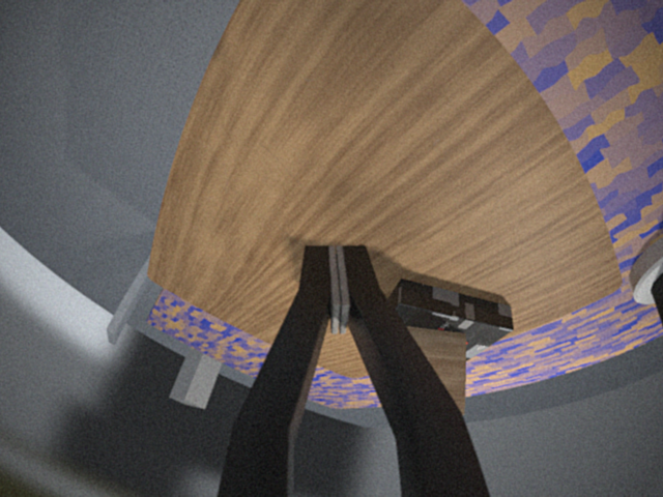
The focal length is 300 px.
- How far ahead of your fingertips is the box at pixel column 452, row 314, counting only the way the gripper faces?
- 4.8 cm
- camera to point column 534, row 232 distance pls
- 17.8 cm
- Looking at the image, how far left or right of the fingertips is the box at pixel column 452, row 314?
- 11.2 cm to the right
